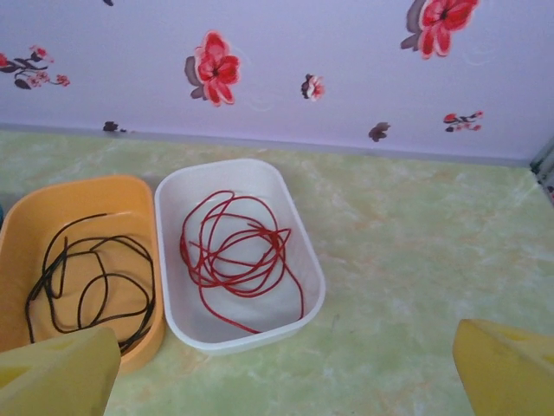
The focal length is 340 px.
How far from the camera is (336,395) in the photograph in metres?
0.34

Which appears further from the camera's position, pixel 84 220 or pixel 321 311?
pixel 84 220

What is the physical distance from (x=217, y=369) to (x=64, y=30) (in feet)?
1.70

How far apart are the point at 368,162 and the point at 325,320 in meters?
0.29

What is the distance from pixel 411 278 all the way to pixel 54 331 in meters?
0.42

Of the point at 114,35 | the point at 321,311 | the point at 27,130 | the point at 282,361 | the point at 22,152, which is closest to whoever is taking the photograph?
the point at 282,361

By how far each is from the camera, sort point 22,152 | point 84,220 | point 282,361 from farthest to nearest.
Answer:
point 22,152 → point 84,220 → point 282,361

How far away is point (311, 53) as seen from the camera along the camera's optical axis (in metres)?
0.50

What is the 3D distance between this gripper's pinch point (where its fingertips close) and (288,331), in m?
0.24

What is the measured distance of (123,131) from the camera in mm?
618

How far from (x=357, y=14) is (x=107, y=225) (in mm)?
444

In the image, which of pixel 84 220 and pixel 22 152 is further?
pixel 22 152

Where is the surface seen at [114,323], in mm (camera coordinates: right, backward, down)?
(-183, -372, 128)

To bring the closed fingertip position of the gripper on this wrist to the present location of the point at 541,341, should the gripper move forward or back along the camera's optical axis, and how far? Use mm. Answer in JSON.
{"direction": "back", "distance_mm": 17}

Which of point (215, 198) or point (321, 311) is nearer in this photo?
point (321, 311)

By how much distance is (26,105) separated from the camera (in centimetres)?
58.8

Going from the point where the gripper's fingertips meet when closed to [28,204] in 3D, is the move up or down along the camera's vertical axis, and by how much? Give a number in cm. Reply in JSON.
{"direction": "up", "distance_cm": 4.2}

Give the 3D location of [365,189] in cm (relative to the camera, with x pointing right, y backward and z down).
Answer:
(13.6, -53.3, -3.0)

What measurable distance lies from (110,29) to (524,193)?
690 mm

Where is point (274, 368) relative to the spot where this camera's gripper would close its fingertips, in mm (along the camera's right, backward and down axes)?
(-7, -263, 133)

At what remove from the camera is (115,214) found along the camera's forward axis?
18.29 inches

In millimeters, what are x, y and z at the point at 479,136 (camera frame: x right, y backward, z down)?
(354, -590, -127)

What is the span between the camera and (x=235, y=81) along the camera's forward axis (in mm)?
538

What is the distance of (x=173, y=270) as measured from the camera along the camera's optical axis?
388 mm

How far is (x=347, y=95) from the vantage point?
21.50 inches

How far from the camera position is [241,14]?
46.3cm

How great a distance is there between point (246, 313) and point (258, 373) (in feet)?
0.22
